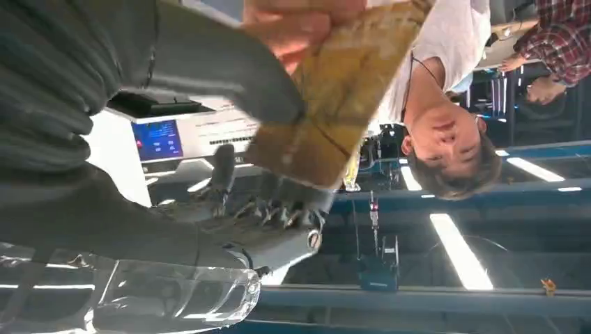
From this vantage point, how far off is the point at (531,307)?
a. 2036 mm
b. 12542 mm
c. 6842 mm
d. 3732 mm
a
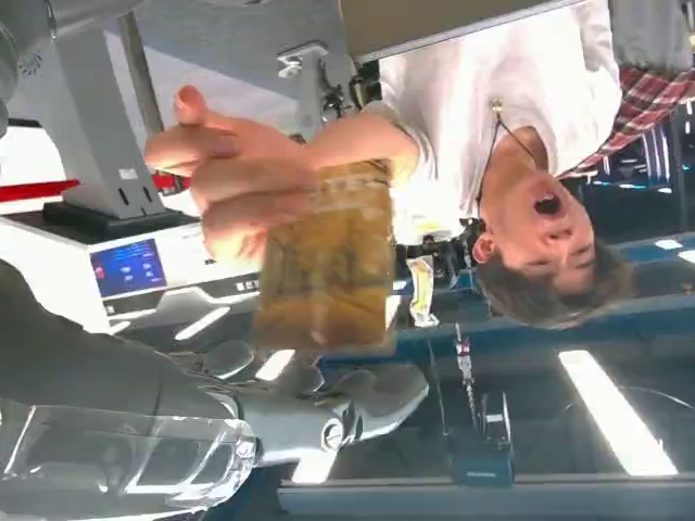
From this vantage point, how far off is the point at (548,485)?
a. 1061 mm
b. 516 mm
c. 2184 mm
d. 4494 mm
c
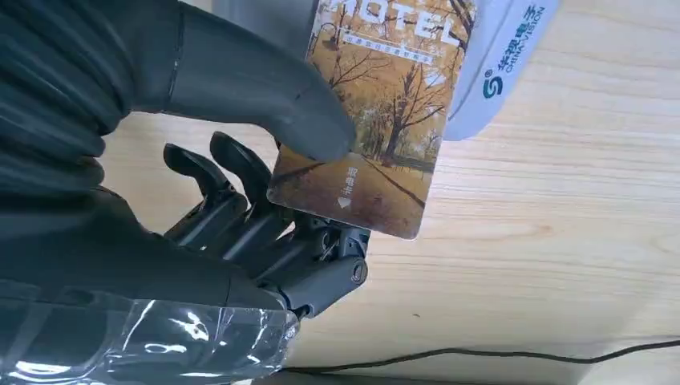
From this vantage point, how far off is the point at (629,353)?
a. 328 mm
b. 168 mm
a
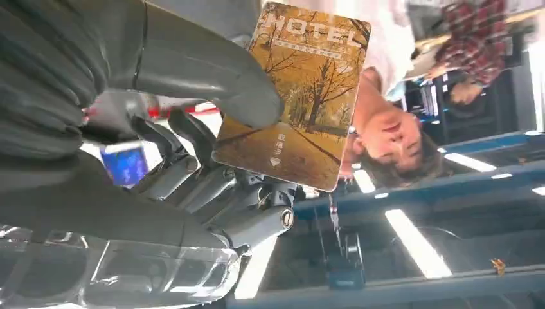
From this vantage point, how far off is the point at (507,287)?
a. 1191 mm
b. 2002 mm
b
